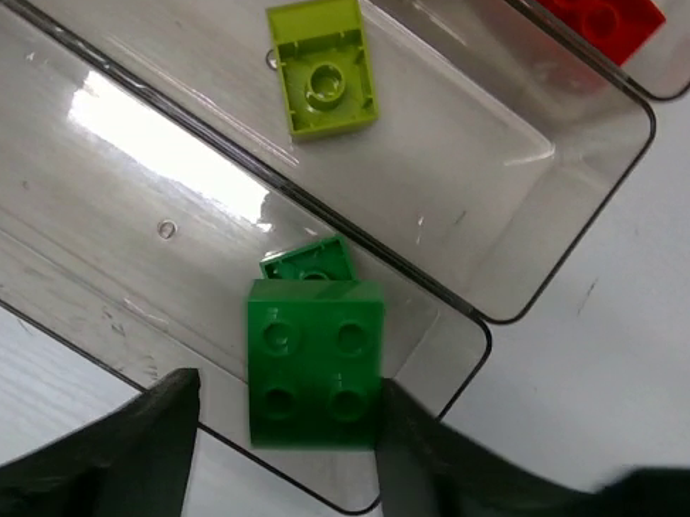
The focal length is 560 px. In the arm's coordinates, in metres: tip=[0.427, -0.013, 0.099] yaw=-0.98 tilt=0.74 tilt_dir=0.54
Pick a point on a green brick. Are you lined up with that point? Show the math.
Green brick: at (325, 261)
Spot straight below the gripper: (281, 386)
Error right in the picture: about 0.016 m
Error up in the picture: about 0.031 m
Picture right, in the arm's axes = (cos(yaw), sin(yaw)) = (cos(-0.98), sin(-0.98)) = (0.557, -0.830)
Picture up, in the arm's axes = (-sin(yaw), cos(yaw)) = (0.830, 0.557)
Move = error right * picture right + error up * picture up = 0.016 * (0.557, -0.830) + 0.031 * (0.830, 0.557) = (0.035, 0.004) m
Goal = tip + move = (0.427, -0.013) + (0.035, 0.004) = (0.462, -0.009) m
Distance to move = sqrt(0.035^2 + 0.004^2) = 0.035 m
Lined up (within 0.02 m)? 0.035 >= 0.02, so no
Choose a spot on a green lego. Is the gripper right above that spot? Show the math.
Green lego: at (319, 34)
Spot straight below the gripper: (281, 386)
Error right in the picture: about 0.013 m
Error up in the picture: about 0.108 m
Picture right, in the arm's axes = (cos(yaw), sin(yaw)) = (cos(-0.98), sin(-0.98)) = (0.557, -0.830)
Picture up, in the arm's axes = (-sin(yaw), cos(yaw)) = (0.830, 0.557)
Move = error right * picture right + error up * picture up = 0.013 * (0.557, -0.830) + 0.108 * (0.830, 0.557) = (0.097, 0.049) m
Goal = tip + move = (0.427, -0.013) + (0.097, 0.049) = (0.524, 0.036) m
Distance to move = sqrt(0.097^2 + 0.049^2) = 0.109 m
Lined up (within 0.02 m)? 0.109 >= 0.02, so no
